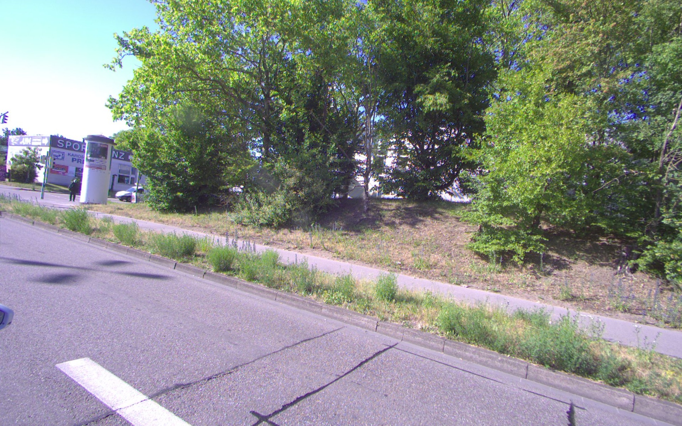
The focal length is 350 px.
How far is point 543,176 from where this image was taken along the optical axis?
850 cm

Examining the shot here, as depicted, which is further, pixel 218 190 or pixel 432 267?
pixel 218 190

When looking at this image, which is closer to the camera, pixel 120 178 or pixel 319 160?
pixel 319 160

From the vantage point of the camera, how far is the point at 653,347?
18.0 ft

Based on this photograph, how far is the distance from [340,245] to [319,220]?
2867 millimetres

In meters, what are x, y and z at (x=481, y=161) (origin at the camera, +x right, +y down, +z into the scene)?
(4.53, -1.91, 11.46)

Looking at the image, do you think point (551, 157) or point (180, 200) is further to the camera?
point (180, 200)

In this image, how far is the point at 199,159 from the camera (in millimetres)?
16482

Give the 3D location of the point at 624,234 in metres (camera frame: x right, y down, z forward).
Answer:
(6.90, 0.27, 8.57)

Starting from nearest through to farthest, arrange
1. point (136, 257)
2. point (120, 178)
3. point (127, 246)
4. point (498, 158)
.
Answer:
point (136, 257), point (127, 246), point (498, 158), point (120, 178)

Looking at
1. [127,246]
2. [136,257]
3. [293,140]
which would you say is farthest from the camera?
[293,140]

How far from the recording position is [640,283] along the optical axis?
326 inches

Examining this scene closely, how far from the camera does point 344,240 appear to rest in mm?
12171

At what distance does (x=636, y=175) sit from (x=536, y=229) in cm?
270

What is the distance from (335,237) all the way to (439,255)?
12.1 ft

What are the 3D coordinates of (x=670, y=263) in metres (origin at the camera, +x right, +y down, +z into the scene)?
(6.83, 0.83, 7.31)

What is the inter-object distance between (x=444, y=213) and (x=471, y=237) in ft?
8.33

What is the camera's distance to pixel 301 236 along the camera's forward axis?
12.9m

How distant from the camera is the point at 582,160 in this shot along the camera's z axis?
886 cm

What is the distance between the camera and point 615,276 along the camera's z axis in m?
8.67

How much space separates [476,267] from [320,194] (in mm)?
6384

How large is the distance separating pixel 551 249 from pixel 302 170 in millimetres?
9411

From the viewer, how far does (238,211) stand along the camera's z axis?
14954 millimetres
